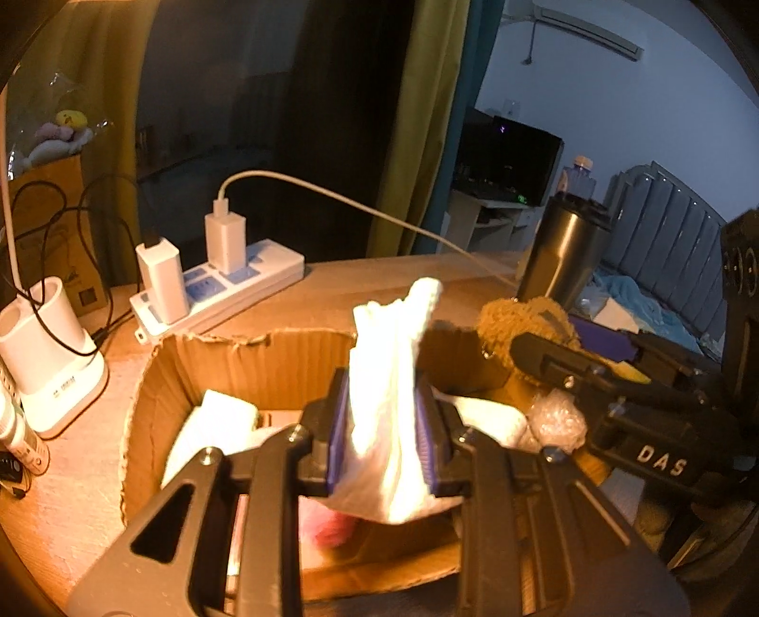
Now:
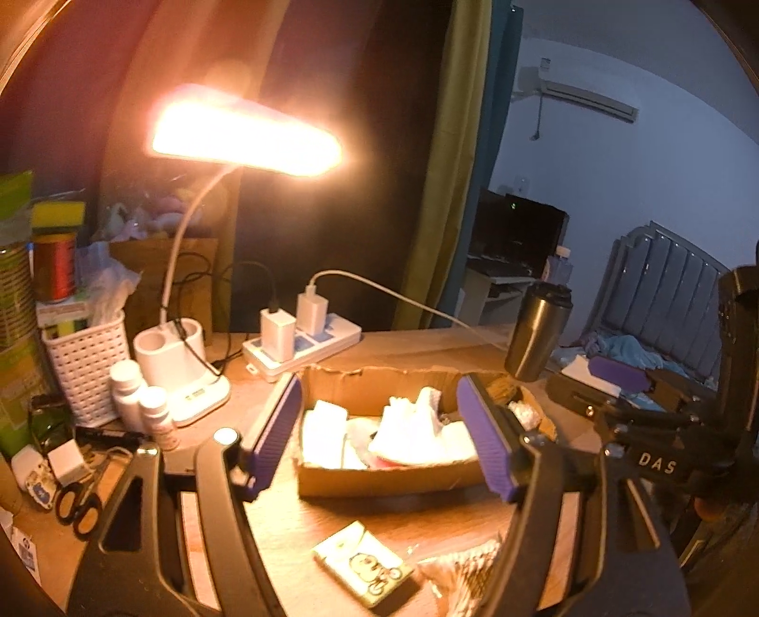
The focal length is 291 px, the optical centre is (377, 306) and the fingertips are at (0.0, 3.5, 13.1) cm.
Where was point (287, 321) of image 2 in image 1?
[161, 257]
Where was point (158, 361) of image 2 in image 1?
[14, 348]
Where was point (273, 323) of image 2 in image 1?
[145, 264]
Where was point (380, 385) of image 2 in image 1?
[304, 358]
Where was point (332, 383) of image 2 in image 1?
[221, 361]
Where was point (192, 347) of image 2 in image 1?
[45, 319]
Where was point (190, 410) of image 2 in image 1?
[58, 413]
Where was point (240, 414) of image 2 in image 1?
[120, 410]
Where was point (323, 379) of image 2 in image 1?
[205, 356]
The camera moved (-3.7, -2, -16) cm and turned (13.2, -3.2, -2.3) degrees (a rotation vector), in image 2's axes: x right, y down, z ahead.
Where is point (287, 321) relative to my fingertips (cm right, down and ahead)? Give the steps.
Same point in image 1: (161, 257)
Lens distortion: too large to triangulate
Estimated depth ~ 34.3 cm
Right of the camera ~ -10.9 cm
Down from the camera ~ 1.8 cm
From the fingertips = (right, down, depth) - fingertips = (-10.9, 1.8, 34.3) - (0.0, 3.5, 13.1) = (-10.9, -1.7, 21.2) cm
Between the fingers? no
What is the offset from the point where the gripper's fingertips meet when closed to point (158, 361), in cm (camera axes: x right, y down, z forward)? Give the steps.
Same point in image 1: (14, 348)
Lens distortion: too large to triangulate
Estimated depth ~ 23.9 cm
Right of the camera ~ -23.2 cm
Down from the camera ~ 5.8 cm
From the fingertips = (right, down, depth) - fingertips = (-23.2, 5.8, 23.9) - (0.0, 3.5, 13.1) = (-23.2, 2.3, 10.8) cm
Between the fingers? no
